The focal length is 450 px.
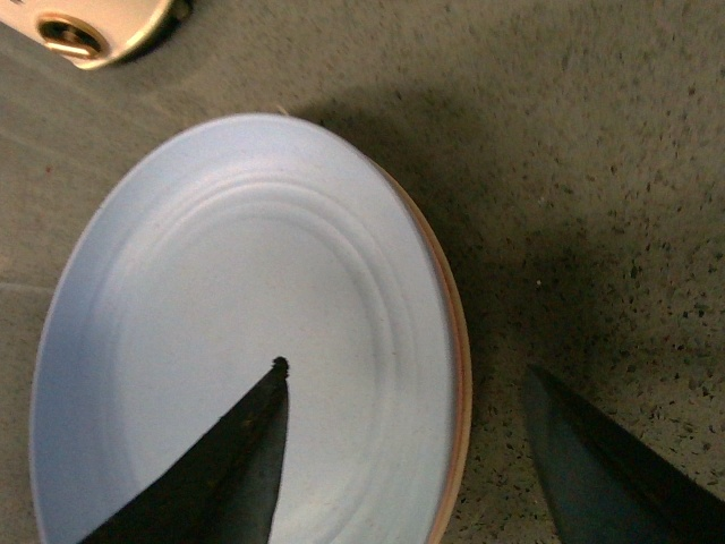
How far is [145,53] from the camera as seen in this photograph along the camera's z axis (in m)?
0.33

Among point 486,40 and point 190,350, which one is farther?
point 190,350

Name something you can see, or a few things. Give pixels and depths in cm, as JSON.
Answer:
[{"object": "blue plate", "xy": [228, 329], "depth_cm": 21.0}]

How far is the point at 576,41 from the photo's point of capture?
173 mm

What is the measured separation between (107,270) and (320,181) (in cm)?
13.6

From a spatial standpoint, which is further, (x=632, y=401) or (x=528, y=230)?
(x=528, y=230)

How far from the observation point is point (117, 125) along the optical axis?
32.9 cm

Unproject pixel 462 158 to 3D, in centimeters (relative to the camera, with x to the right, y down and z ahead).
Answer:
(4.1, -5.0, 18.7)

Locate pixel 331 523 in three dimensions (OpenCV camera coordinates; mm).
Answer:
(-12, 92, 168)

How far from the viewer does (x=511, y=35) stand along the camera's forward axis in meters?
0.19

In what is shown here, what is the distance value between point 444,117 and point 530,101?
36mm

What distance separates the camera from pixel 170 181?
0.23m

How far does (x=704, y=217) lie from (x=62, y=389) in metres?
0.28

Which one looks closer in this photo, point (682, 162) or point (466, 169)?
point (682, 162)

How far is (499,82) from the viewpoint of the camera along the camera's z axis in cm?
18.6

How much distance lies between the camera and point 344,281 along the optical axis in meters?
0.18

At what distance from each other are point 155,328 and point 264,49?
0.17 meters

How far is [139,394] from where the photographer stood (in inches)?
9.00
